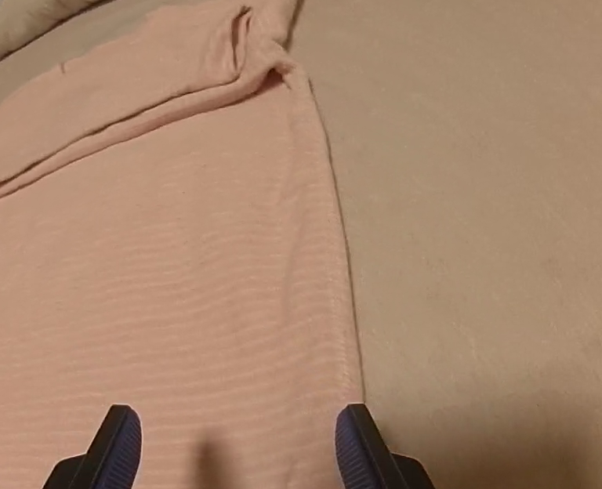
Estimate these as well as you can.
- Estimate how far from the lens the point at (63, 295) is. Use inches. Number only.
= 8
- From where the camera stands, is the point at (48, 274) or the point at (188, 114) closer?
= point at (48, 274)
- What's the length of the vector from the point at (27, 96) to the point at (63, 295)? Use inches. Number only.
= 10
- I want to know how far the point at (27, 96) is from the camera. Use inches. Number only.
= 14
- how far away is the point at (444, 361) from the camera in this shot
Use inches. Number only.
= 5
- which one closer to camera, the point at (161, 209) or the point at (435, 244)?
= point at (435, 244)
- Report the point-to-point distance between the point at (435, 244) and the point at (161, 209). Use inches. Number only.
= 5
